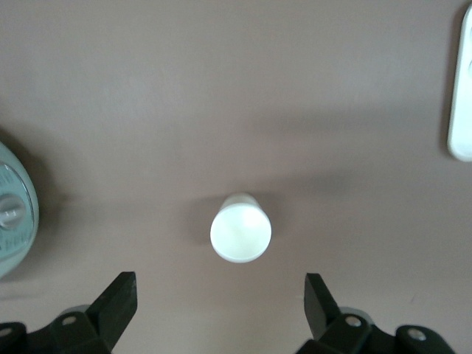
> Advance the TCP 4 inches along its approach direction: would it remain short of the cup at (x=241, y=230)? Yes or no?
Yes.
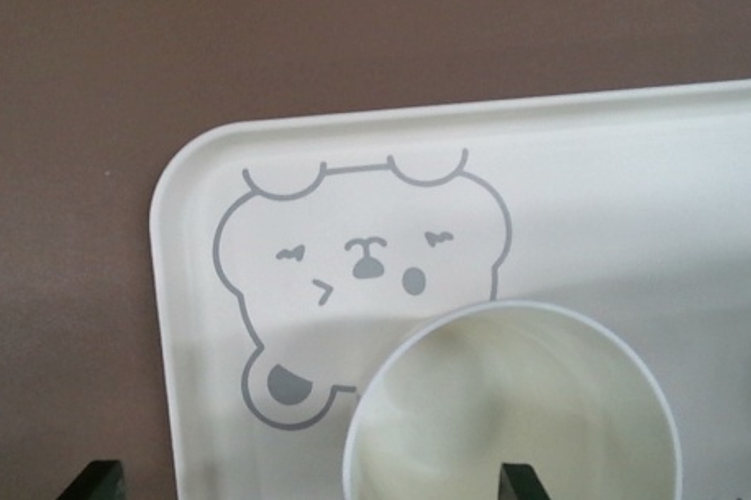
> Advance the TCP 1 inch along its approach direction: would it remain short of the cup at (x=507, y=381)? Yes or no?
Yes.
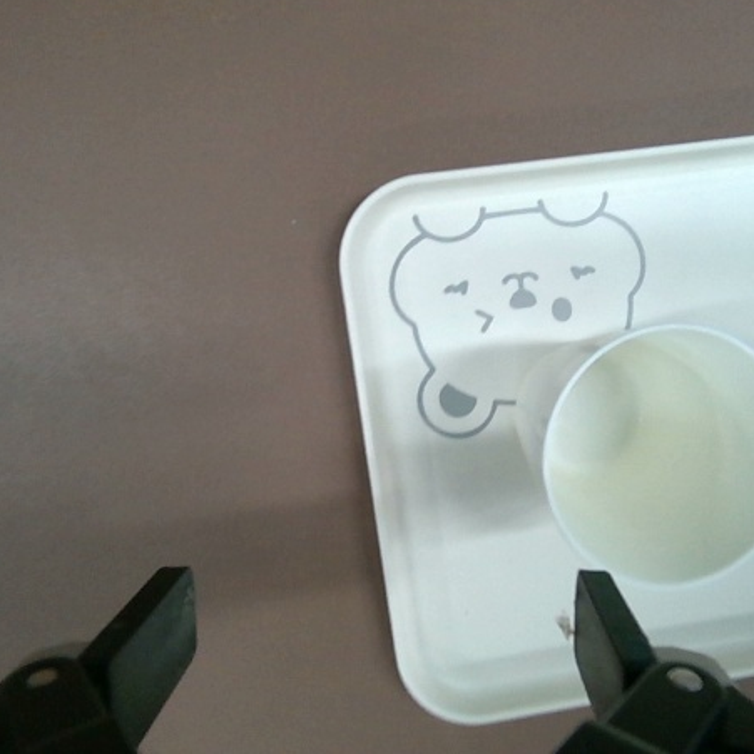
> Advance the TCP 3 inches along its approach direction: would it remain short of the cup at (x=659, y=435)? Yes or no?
Yes.
